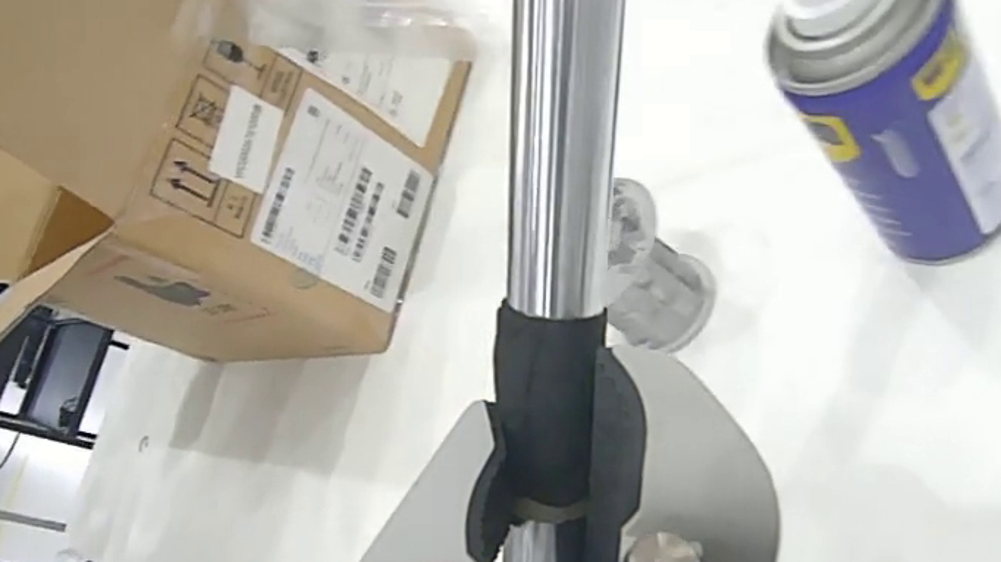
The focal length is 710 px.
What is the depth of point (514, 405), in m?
0.113
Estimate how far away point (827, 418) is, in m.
0.237
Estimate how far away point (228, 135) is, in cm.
35.9
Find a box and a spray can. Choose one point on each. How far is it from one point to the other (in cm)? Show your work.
Box: at (168, 179), depth ≈ 33.8 cm
Spray can: at (866, 46), depth ≈ 15.9 cm
Difference in the image plane ≈ 26.6 cm
Depth difference = 33.8 − 15.9 = 17.9 cm
Total distance = √(difference in the image plane² + depth difference²) = √(26.6² + 17.9²) = 32.1 cm
